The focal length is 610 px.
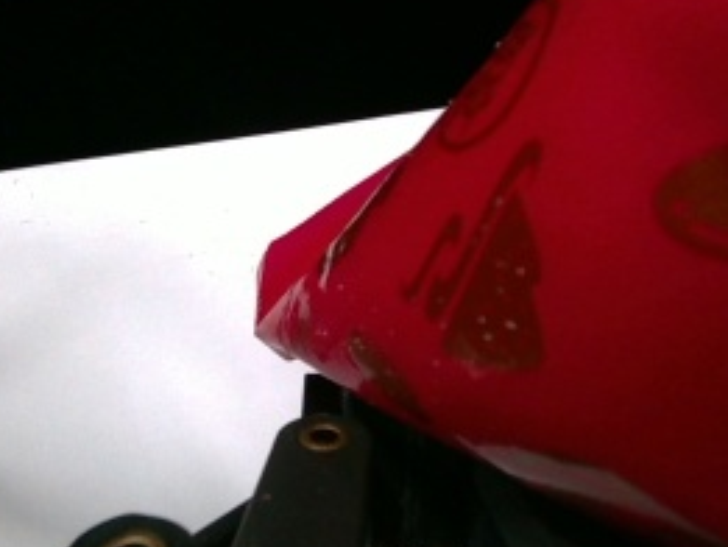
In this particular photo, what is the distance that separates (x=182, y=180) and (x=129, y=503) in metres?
0.226

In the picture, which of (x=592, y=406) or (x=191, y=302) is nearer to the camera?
(x=592, y=406)

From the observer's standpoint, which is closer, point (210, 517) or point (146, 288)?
point (210, 517)

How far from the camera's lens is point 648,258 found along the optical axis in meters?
0.046

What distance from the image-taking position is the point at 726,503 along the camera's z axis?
4.7 centimetres

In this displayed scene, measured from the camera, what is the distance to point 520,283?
0.054 meters

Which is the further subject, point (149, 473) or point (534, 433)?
point (149, 473)

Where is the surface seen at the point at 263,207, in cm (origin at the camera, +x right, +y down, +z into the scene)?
(-5.7, -3.7, 34.0)

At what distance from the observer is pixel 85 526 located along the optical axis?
0.554ft

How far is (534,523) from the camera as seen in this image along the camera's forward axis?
64mm

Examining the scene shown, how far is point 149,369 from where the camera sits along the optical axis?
224mm

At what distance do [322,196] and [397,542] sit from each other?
0.291 m

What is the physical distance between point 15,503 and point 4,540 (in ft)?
0.039

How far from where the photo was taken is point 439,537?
0.273 feet

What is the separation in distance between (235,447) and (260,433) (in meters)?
0.010

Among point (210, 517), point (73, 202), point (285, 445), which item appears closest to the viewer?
point (285, 445)

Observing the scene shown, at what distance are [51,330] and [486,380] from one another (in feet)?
0.742

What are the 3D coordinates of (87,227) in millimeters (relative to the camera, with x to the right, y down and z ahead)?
(-142, -24, 304)

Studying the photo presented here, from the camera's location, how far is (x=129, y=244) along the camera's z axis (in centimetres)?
29.5

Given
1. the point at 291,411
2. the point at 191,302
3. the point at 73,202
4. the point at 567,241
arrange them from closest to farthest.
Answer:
the point at 567,241, the point at 291,411, the point at 191,302, the point at 73,202

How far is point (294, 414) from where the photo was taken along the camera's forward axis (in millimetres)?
212

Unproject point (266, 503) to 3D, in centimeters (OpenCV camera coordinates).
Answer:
(-1.0, 2.5, 6.4)
